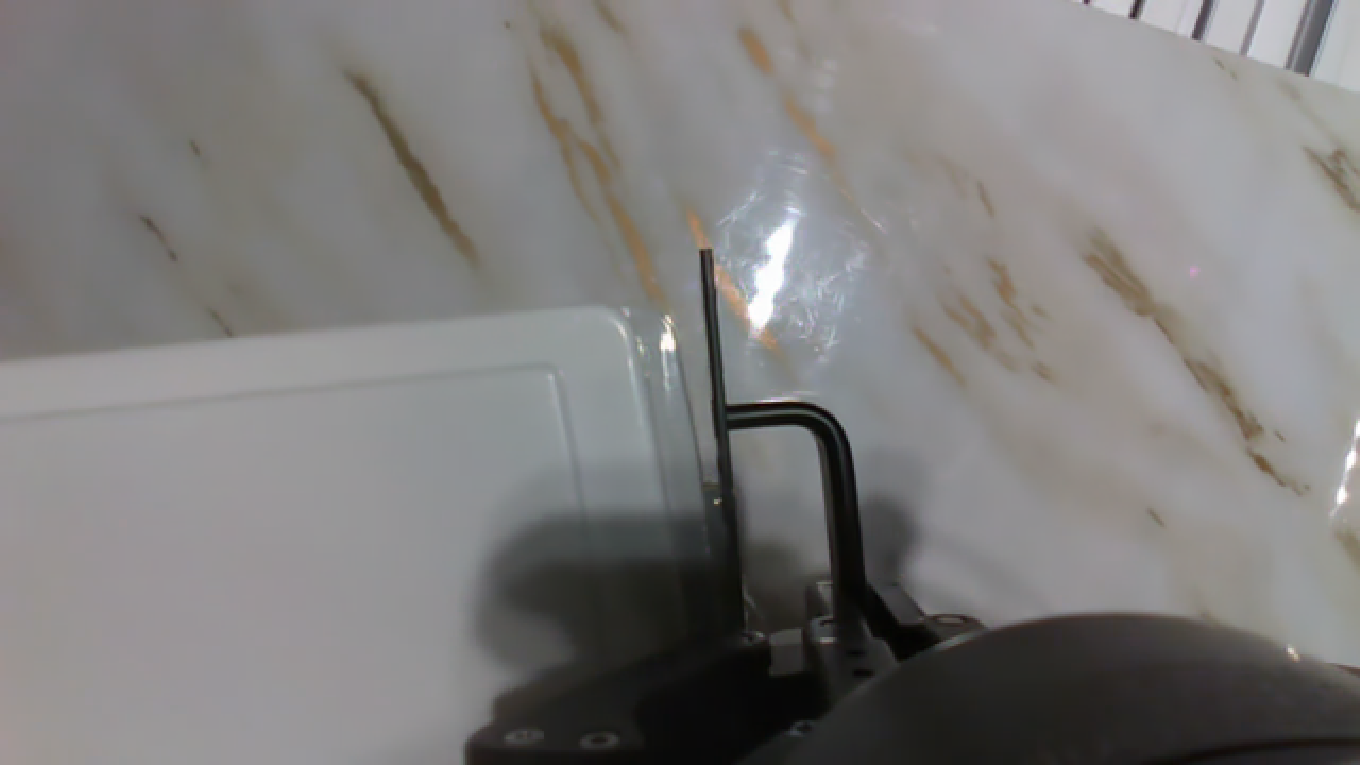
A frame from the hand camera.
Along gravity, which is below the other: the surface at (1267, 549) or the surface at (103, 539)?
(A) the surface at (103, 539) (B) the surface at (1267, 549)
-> B
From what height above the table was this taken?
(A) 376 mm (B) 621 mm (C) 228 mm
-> A
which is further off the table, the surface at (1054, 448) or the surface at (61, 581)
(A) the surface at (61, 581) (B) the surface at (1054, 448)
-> A
